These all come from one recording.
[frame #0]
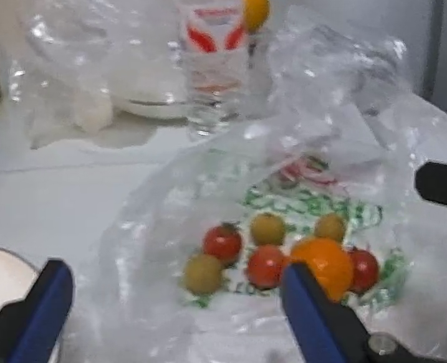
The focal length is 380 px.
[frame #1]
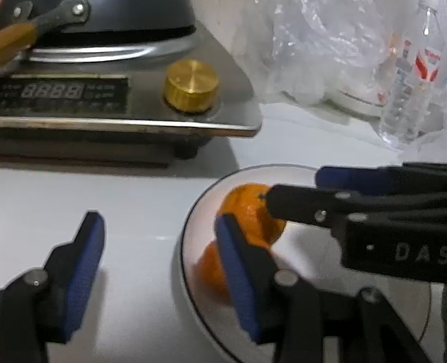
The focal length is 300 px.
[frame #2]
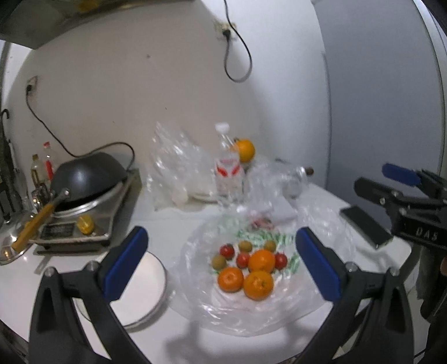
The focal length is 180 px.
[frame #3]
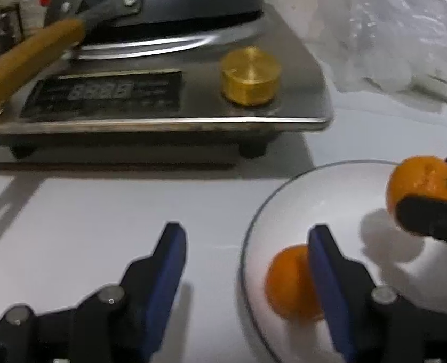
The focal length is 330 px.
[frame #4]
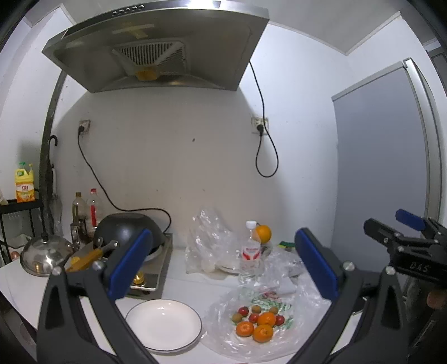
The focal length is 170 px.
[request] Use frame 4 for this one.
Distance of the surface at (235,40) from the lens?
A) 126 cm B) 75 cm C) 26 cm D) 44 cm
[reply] D) 44 cm
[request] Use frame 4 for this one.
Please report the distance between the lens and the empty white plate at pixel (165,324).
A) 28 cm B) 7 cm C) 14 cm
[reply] A) 28 cm
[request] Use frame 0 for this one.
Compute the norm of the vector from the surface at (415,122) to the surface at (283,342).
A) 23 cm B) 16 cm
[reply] A) 23 cm
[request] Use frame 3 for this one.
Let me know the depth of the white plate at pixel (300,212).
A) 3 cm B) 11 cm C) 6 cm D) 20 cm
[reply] D) 20 cm
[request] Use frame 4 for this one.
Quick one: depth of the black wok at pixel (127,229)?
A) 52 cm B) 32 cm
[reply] A) 52 cm
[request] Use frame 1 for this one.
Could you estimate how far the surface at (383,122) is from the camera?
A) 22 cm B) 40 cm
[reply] B) 40 cm
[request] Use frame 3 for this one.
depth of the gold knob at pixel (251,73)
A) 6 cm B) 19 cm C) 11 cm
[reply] B) 19 cm
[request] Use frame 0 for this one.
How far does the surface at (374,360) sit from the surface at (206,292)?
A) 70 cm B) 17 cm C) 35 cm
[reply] B) 17 cm
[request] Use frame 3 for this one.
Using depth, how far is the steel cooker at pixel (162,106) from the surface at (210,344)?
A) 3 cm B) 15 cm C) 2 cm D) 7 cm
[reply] B) 15 cm
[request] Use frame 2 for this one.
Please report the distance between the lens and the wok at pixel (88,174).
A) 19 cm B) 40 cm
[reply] B) 40 cm
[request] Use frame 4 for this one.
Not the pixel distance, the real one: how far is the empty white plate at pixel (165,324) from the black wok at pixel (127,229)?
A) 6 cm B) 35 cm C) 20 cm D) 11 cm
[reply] B) 35 cm
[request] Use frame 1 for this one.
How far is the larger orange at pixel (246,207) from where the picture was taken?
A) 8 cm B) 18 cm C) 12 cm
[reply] B) 18 cm
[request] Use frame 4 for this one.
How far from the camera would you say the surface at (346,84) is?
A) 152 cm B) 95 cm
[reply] B) 95 cm
